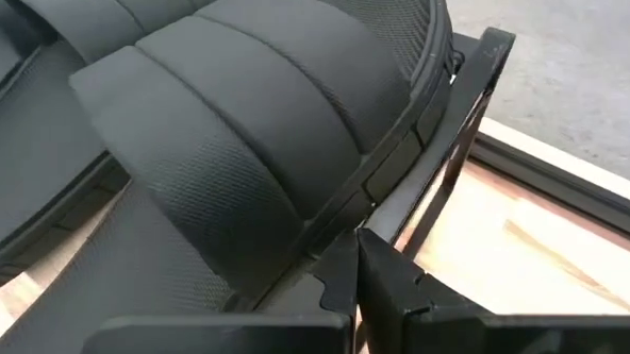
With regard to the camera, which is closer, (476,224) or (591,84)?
(476,224)

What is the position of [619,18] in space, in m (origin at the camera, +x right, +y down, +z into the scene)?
(1.085, -0.565, 1.209)

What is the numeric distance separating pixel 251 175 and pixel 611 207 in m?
0.281

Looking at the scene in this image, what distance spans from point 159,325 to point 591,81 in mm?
1507

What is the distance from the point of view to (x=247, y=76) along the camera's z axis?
9.9 cm

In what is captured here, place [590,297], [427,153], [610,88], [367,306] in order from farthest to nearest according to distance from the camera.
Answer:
1. [610,88]
2. [590,297]
3. [427,153]
4. [367,306]

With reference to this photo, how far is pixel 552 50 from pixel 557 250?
1.281 m

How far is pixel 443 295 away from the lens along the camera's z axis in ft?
0.208

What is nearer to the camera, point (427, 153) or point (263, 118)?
point (263, 118)

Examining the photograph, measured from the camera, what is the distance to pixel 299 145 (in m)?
0.099

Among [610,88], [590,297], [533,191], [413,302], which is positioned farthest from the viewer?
[610,88]

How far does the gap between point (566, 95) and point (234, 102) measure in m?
1.396

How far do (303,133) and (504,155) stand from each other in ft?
0.784

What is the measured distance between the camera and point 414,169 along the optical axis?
0.421 feet

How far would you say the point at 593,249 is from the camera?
248 millimetres

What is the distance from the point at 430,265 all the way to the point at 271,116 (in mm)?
218

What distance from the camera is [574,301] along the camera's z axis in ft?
0.782

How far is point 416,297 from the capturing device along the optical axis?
63 millimetres

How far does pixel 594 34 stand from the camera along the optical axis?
3.964 ft

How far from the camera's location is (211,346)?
36mm

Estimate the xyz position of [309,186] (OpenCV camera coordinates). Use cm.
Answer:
(-0.2, 0.3, 10.3)

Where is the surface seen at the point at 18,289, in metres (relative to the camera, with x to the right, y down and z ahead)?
(-0.290, 0.110, 0.340)

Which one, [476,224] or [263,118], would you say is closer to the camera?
[263,118]
